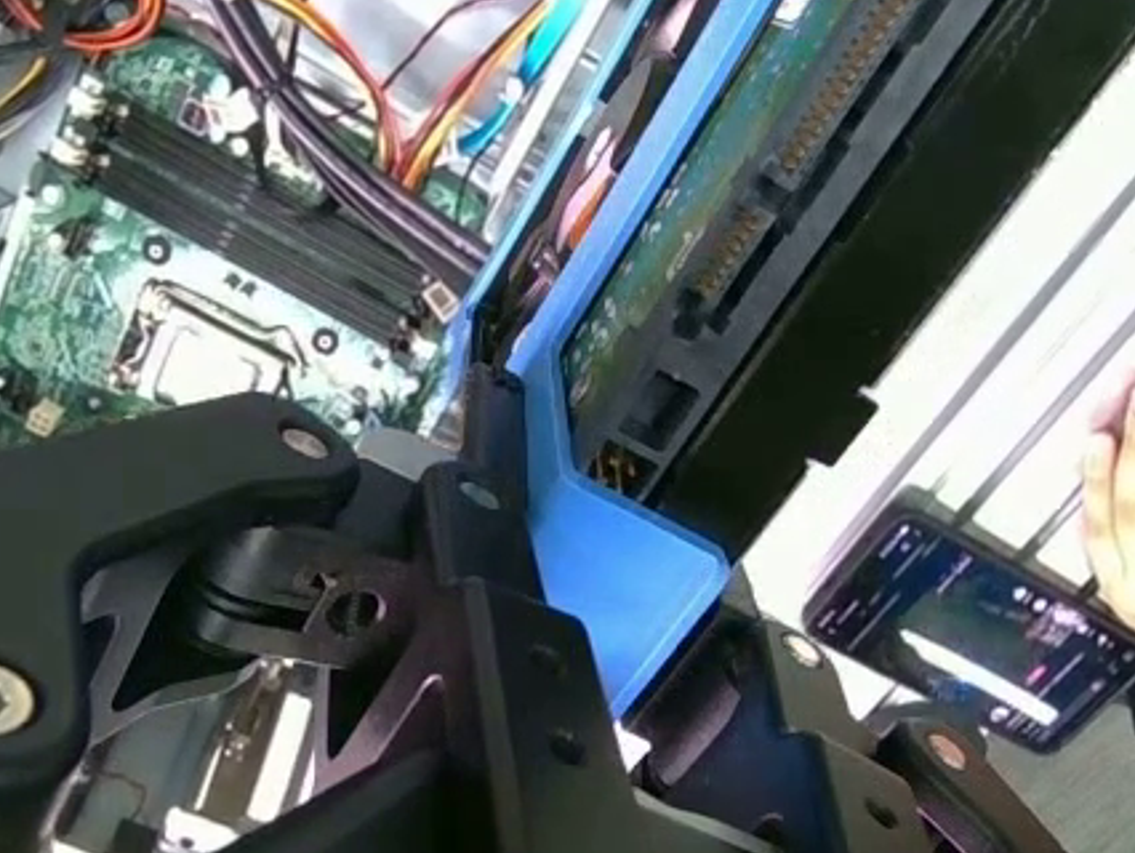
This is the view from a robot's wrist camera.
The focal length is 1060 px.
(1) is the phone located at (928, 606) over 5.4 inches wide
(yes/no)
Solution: No.
